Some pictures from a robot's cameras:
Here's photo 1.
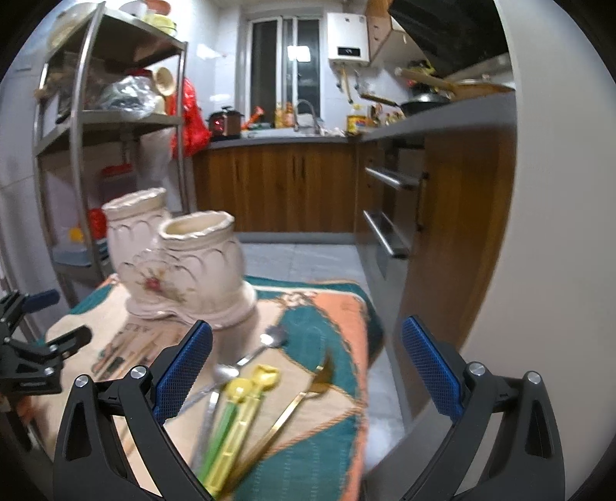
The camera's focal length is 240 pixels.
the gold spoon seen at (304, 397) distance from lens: 0.17 metres
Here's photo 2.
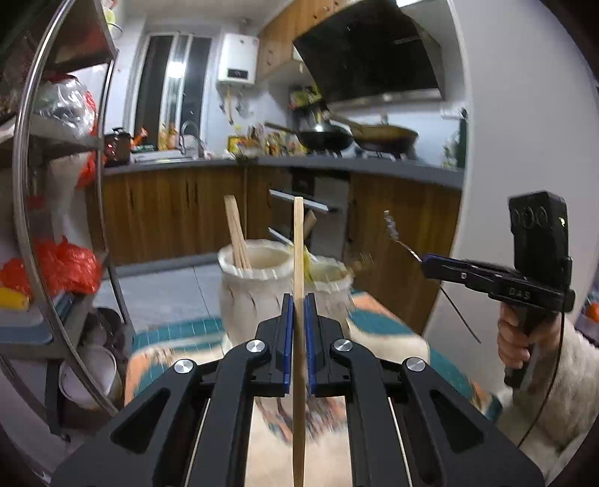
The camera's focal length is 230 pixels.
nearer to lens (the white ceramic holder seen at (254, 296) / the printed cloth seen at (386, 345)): the white ceramic holder
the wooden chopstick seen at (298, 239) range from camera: 0.16 metres
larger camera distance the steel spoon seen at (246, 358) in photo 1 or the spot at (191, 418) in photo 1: the steel spoon seen at (246, 358) in photo 1
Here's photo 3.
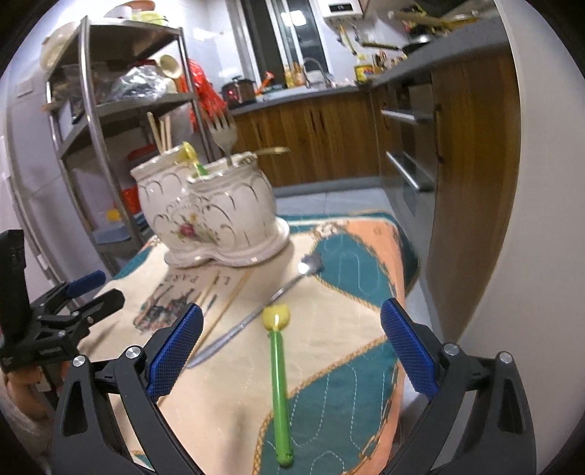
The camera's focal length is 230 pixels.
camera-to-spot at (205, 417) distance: 0.12 metres
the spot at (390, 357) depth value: 0.13 metres
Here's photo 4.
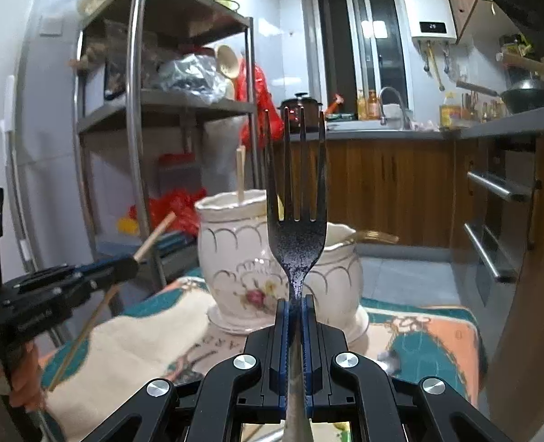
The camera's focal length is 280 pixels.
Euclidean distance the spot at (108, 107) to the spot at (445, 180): 1.60 metres
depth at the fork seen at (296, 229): 0.12 metres
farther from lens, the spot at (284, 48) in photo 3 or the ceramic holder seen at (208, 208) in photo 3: the spot at (284, 48) in photo 3
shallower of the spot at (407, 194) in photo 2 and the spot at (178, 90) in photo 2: the spot at (407, 194) in photo 2
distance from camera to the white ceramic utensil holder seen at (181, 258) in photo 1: 0.19 metres
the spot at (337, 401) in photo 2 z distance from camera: 0.23 metres
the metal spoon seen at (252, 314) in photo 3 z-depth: 0.20 metres
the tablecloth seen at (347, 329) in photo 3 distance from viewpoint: 0.16 metres
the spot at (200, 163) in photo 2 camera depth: 1.39 metres
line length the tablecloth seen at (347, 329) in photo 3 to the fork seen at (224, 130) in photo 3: 0.20 metres
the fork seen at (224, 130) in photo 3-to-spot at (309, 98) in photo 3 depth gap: 1.14 metres
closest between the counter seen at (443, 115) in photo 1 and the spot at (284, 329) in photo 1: the spot at (284, 329) in photo 1
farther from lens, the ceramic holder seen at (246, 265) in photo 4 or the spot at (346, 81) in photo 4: the spot at (346, 81) in photo 4
